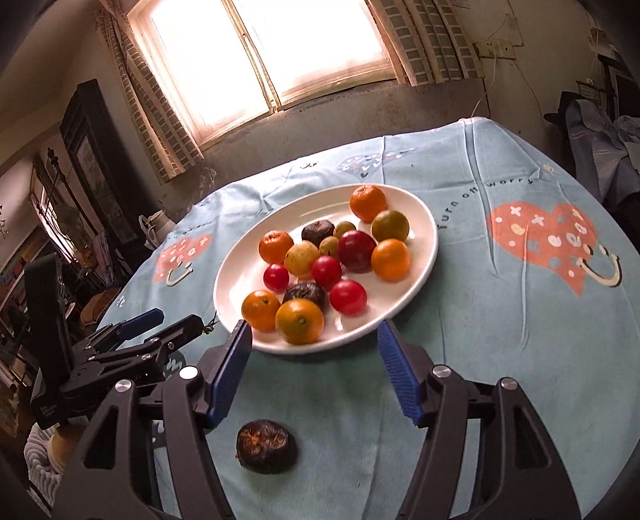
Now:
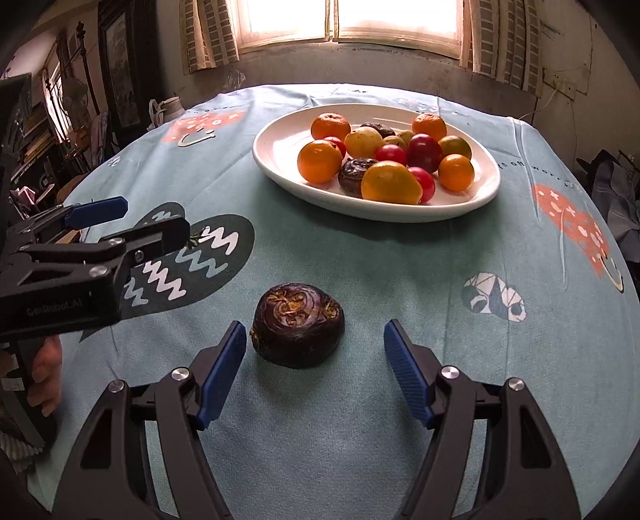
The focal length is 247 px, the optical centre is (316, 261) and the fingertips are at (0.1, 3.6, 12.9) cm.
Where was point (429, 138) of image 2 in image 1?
[357, 231]
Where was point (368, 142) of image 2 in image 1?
[301, 261]
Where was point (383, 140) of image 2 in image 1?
[317, 249]
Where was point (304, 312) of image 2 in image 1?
[260, 445]
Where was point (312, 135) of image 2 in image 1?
[262, 258]
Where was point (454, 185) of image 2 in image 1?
[391, 275]
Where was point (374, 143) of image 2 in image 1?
[306, 260]
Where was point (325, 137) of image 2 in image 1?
[271, 259]
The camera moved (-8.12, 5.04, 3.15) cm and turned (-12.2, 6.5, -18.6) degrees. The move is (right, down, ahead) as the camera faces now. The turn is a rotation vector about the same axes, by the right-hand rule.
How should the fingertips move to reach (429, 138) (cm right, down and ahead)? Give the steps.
In image 1: (357, 231)
Lens distortion: too large to triangulate
Depth ≈ 19.2 cm
Right of the camera ≈ 10.5 cm
Down from the camera ≈ -11.5 cm
Offset = (right, down, depth) − fingertips = (10.5, -11.5, 19.2) − (0.1, 3.6, 12.9) = (10.4, -15.1, 6.3) cm
Between the fingers? no
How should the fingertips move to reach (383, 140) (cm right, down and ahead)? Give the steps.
In image 1: (317, 249)
Lens distortion: too large to triangulate
Depth ≈ 21.2 cm
Right of the camera ≈ 6.4 cm
Down from the camera ≈ -11.7 cm
Offset = (right, down, depth) − fingertips = (6.4, -11.7, 21.2) − (0.1, 3.6, 12.9) = (6.3, -15.3, 8.3) cm
Between the fingers? no
